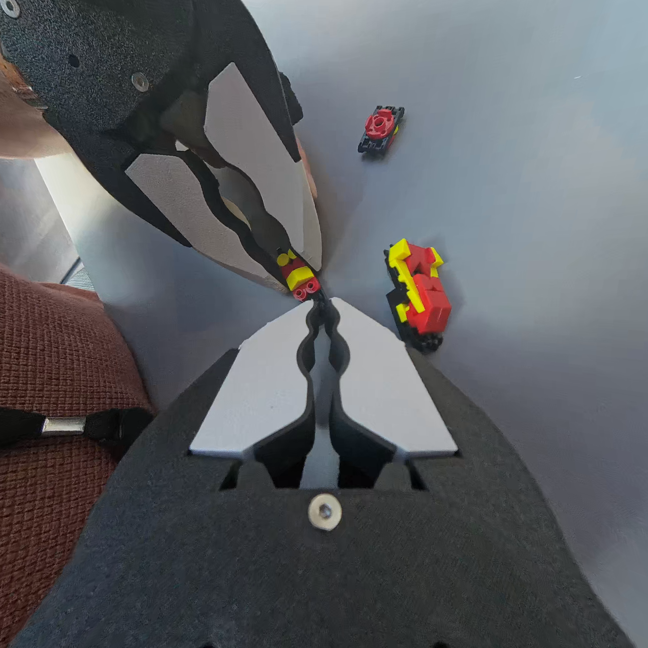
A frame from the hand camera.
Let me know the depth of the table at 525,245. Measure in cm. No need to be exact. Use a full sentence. The depth of the table at 525,245 is 12 centimeters.
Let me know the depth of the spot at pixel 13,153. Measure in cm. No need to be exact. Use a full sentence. The depth of the spot at pixel 13,153 is 22 centimeters.
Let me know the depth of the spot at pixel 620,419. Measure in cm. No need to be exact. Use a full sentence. The depth of the spot at pixel 620,419 is 10 centimeters.
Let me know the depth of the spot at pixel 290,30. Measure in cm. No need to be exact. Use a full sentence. The depth of the spot at pixel 290,30 is 21 centimeters.
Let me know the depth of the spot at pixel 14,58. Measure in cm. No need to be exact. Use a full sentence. The depth of the spot at pixel 14,58 is 10 centimeters.
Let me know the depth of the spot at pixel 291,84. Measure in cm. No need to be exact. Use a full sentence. The depth of the spot at pixel 291,84 is 20 centimeters.
